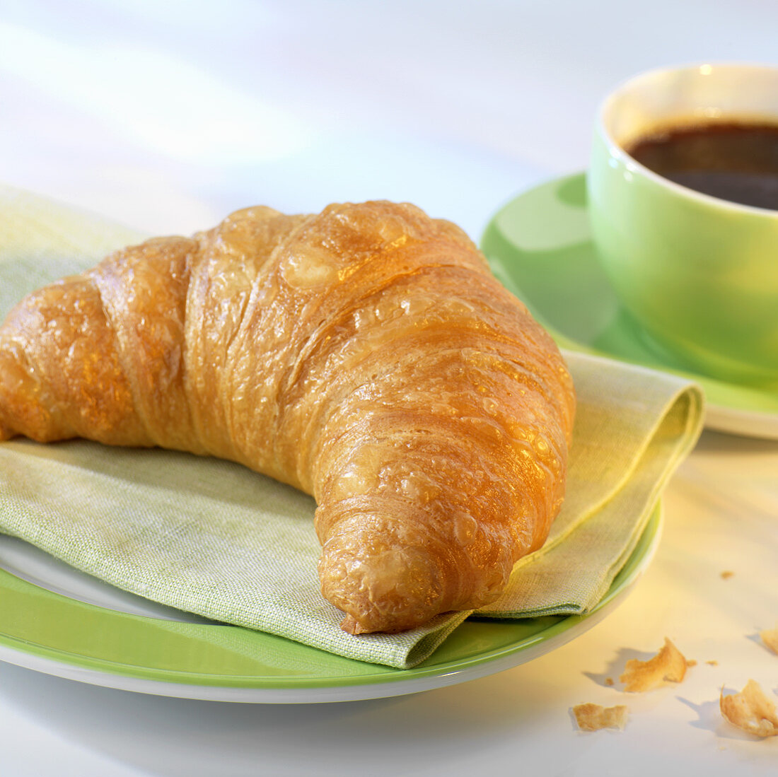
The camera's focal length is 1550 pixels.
(1) I'm wondering how far the pastry crumb near (655, 669) is from the spot at (578, 325). [centimeters] Roughly is fine. Return JSON.
Solution: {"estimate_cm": 15}
(2) Find the depth of the pastry crumb near (655, 669). [centimeters] Roughly is fine. Return JSON.
Solution: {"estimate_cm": 37}
(3) Can you tell if the spot at (250, 299) is more than 20 centimetres away from the camera? Return JSON.
Solution: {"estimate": true}
